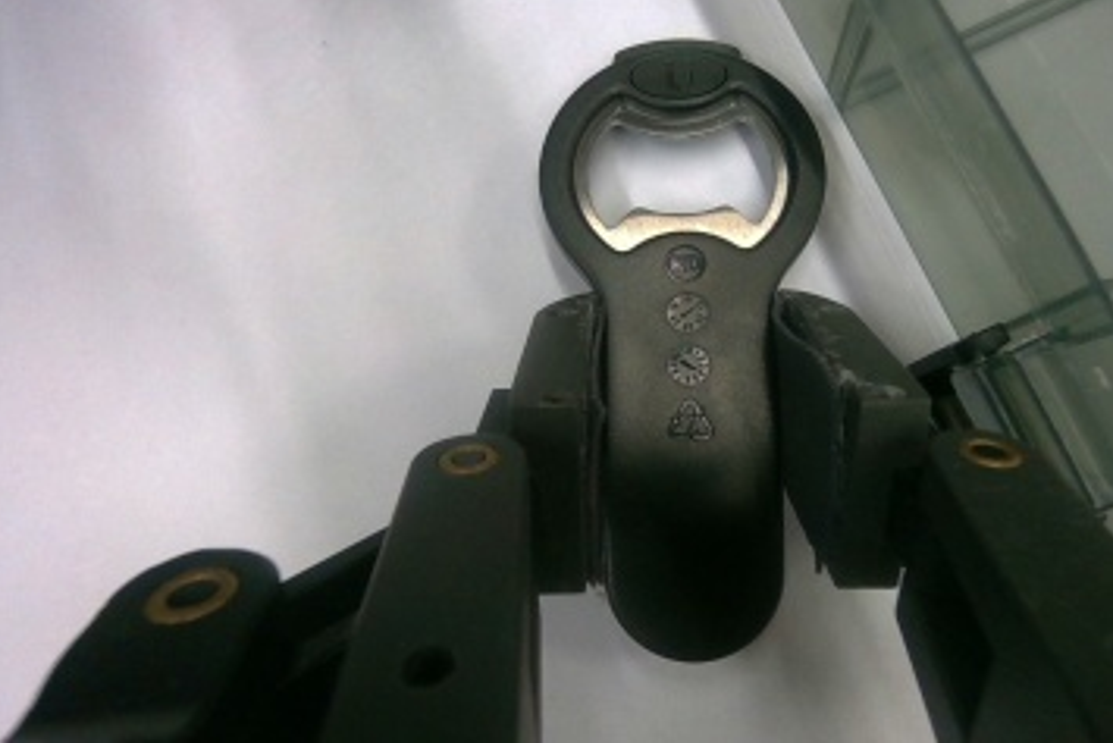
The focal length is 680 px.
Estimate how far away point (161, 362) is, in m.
0.126
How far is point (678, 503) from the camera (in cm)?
8.8
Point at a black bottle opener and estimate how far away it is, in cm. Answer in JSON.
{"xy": [681, 271], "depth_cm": 9.3}
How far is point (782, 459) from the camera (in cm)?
9.1
